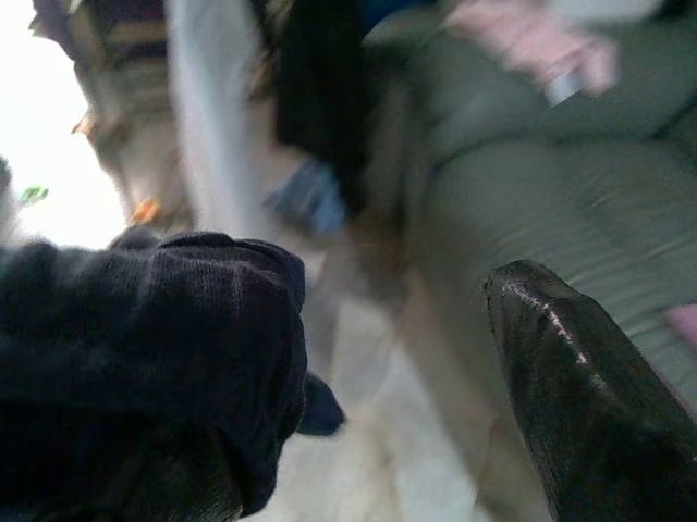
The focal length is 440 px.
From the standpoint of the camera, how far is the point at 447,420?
0.863 metres

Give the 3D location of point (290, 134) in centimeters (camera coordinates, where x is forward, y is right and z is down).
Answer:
(82.1, -10.7, -22.6)

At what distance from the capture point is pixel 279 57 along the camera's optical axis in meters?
0.744

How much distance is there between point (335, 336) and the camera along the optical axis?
99.7cm

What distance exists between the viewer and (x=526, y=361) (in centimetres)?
8.0

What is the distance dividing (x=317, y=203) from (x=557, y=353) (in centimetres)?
118.4

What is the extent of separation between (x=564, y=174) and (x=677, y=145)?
29.0 cm

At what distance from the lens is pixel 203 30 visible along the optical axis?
25.47 inches

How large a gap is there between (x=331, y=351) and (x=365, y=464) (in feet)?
0.805

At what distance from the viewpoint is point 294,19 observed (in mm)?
711

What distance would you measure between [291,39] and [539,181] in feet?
1.561

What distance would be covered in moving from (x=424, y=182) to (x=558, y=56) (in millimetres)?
313

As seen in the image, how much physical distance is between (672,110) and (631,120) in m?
0.099

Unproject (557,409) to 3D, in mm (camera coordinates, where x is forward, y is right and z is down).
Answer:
(70, 33, 24)

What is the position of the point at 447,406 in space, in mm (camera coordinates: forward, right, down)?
(881, 197, 297)

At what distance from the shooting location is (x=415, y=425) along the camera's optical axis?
855 mm

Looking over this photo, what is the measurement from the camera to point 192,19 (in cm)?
61.8

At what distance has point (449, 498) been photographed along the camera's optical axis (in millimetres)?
779
